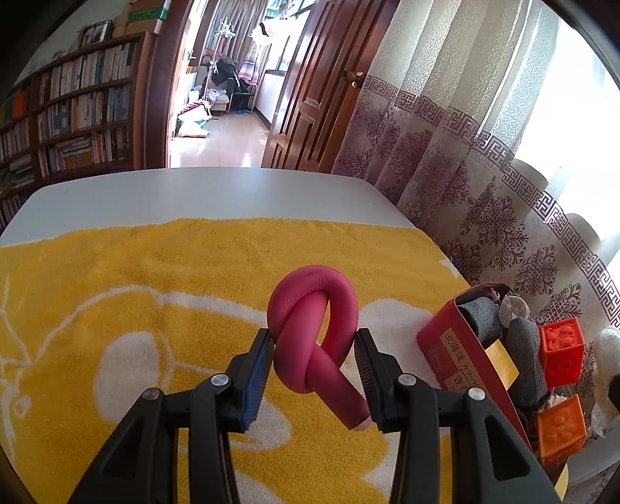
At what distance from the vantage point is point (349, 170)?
27.44 inches

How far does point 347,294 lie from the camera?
0.389ft

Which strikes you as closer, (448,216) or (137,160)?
(448,216)

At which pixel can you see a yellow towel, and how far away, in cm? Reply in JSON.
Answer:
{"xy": [155, 279], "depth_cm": 18.5}

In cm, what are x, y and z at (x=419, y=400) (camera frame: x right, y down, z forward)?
(3.5, 4.2, 6.5)

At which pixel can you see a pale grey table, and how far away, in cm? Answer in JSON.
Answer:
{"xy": [194, 190], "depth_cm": 31.0}

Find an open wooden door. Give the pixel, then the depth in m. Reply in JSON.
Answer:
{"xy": [310, 97], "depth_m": 0.963}

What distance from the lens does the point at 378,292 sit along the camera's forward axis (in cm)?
26.0

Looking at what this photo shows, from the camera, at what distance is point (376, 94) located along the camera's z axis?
525 millimetres

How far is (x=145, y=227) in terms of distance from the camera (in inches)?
8.84

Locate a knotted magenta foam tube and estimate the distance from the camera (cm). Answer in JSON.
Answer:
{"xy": [314, 330], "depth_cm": 10.8}

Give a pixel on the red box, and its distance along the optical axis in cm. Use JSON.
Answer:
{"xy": [450, 341], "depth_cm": 18.4}

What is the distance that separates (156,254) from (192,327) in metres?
0.097

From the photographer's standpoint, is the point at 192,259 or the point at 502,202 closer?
the point at 192,259

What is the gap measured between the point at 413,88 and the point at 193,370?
62.6cm

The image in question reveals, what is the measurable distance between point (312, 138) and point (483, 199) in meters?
0.874

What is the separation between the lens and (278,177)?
0.412 m

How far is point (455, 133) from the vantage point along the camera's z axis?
31.5cm

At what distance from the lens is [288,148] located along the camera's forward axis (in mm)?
1221

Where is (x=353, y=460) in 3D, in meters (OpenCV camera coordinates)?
(0.027, 0.130, 0.126)

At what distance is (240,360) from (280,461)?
89 mm

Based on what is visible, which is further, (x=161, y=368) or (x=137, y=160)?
(x=137, y=160)

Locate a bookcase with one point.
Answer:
(78,116)
